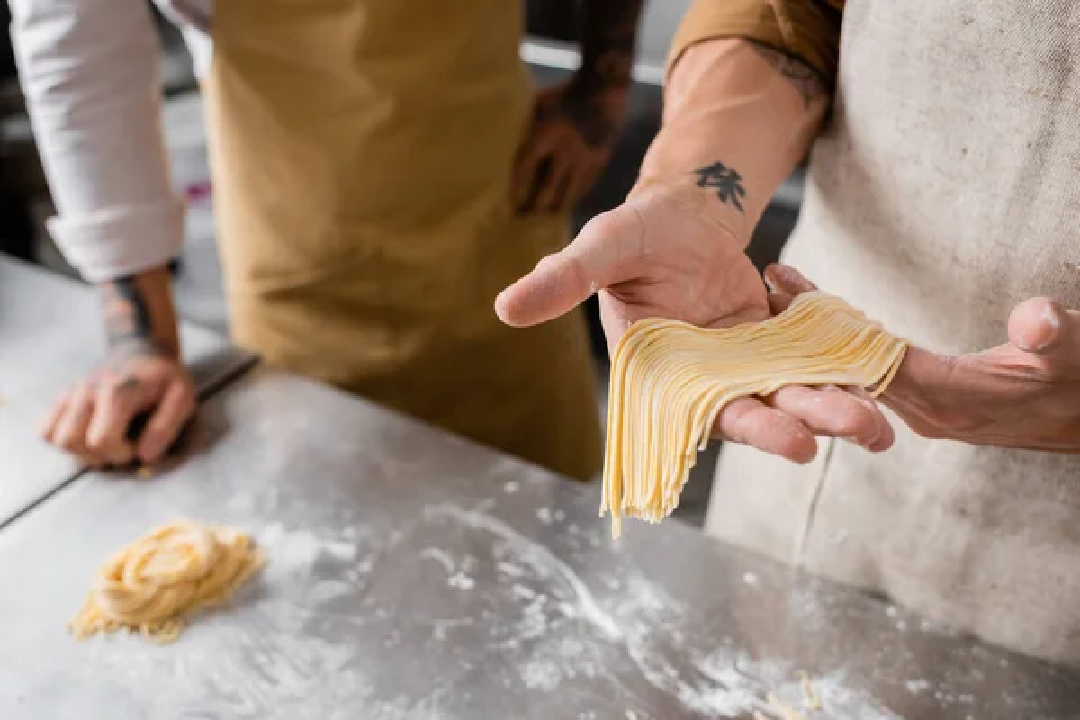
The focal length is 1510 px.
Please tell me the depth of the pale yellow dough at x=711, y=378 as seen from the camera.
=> 69.9 centimeters
